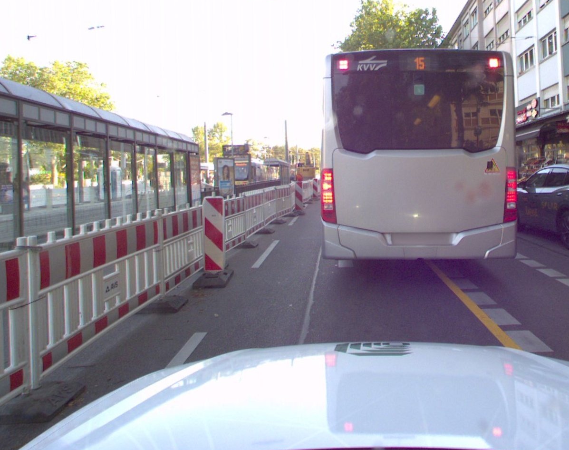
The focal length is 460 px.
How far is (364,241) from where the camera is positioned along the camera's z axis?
581 cm

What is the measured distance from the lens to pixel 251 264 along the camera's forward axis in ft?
26.0

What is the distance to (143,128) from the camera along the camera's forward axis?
12.7 m

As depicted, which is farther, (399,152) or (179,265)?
(179,265)

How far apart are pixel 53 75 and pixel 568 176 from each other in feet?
215

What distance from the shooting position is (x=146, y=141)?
485 inches

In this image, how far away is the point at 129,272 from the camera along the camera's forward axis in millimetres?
4929

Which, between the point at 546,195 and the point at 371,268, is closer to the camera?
the point at 371,268

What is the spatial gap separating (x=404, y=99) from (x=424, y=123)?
1.29ft

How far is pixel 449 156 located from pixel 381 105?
107 centimetres

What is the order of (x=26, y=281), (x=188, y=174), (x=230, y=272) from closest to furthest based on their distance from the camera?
(x=26, y=281), (x=230, y=272), (x=188, y=174)

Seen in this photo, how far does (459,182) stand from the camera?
5498mm

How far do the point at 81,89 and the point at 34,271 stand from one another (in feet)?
209

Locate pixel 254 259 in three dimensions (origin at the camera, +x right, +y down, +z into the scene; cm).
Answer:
(-44, 56, 844)

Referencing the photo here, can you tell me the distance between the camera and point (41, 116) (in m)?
7.99

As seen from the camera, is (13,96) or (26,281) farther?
(13,96)

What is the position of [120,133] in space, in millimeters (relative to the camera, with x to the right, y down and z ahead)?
(-3508, -2044, 10809)

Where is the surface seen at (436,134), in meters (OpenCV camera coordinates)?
(1.90, -1.10, 5.43)

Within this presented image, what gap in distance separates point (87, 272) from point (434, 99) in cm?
412

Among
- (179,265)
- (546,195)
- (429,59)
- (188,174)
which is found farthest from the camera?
(188,174)

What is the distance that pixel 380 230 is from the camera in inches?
225

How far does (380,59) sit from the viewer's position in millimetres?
5581

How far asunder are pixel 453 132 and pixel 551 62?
68.9 ft
